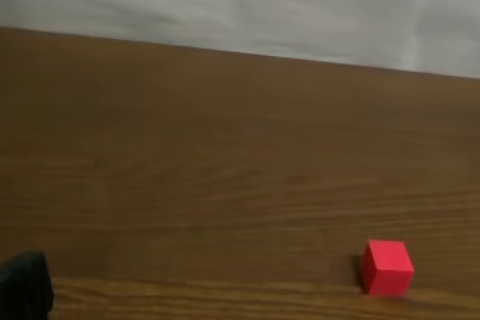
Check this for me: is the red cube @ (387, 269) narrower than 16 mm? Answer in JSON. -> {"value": false}
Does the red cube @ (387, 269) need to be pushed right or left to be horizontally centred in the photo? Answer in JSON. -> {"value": "left"}
